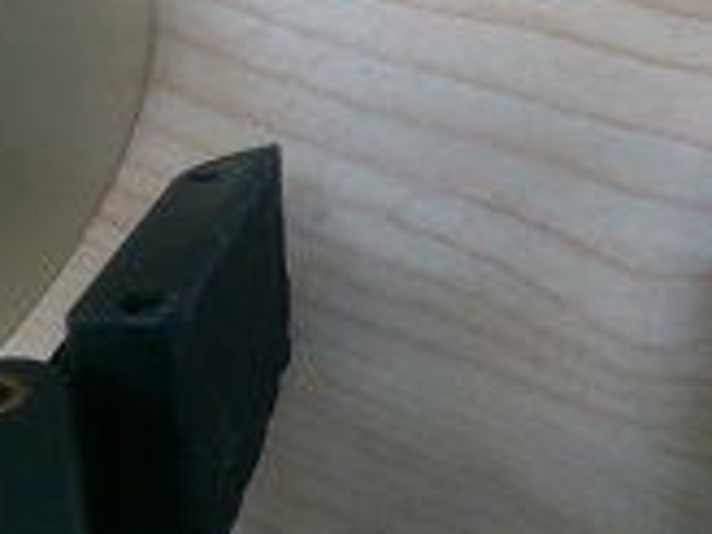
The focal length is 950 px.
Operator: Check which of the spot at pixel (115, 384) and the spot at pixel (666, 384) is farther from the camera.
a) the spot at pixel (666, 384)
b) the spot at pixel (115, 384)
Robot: a) the spot at pixel (666, 384)
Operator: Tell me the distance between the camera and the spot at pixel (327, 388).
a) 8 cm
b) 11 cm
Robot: b) 11 cm
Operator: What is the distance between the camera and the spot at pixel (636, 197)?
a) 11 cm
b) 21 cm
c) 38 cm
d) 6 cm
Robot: a) 11 cm
